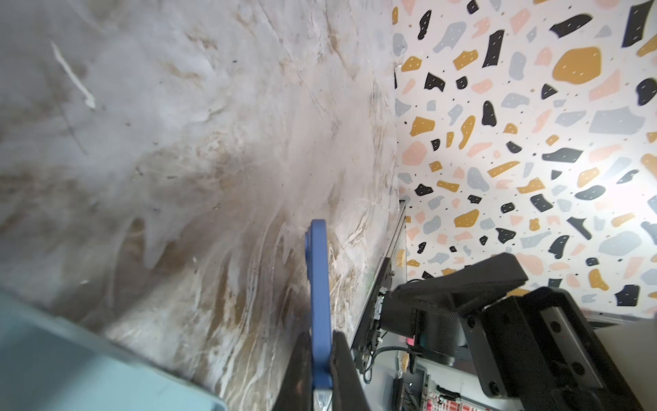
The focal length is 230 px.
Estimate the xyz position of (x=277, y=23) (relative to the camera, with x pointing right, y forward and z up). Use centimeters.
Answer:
(-3.2, 15.8, 12.3)

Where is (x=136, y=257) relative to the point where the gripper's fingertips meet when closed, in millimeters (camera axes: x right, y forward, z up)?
(-76, 1, 35)

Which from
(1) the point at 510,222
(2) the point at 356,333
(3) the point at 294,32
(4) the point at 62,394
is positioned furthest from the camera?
(1) the point at 510,222

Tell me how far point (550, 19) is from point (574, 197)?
32.0 centimetres

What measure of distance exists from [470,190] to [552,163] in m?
0.15

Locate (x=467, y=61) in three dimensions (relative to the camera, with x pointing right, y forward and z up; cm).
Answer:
(27.9, 45.0, 28.2)

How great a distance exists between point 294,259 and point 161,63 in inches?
5.57

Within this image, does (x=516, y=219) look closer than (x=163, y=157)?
No

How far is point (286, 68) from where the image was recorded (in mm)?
169

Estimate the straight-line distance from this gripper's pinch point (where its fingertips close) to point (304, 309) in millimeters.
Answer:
122

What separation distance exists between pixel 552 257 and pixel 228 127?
2.445 ft

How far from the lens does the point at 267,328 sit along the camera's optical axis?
0.554 feet

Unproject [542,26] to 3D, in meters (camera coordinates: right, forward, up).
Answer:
(0.371, 0.393, 0.300)

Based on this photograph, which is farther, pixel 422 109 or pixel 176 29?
pixel 422 109

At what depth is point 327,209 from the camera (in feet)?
0.78

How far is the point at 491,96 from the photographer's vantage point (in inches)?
18.13

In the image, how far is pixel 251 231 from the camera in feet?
0.49

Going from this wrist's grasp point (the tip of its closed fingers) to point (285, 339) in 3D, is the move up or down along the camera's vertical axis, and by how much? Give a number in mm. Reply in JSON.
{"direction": "down", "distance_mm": 43}

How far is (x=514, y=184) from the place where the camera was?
1.685 ft

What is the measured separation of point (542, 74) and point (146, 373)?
645 mm

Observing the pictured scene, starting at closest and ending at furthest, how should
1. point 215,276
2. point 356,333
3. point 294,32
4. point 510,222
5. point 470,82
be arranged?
point 215,276, point 294,32, point 356,333, point 470,82, point 510,222

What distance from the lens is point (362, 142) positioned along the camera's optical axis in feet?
1.04

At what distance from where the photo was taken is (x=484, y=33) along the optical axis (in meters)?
0.42

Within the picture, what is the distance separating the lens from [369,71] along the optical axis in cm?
32.5

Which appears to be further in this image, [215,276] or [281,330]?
[281,330]

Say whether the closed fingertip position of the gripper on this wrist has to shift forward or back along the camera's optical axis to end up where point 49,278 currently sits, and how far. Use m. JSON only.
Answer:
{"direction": "back", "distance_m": 0.020}

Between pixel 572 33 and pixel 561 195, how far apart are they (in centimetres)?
27.7
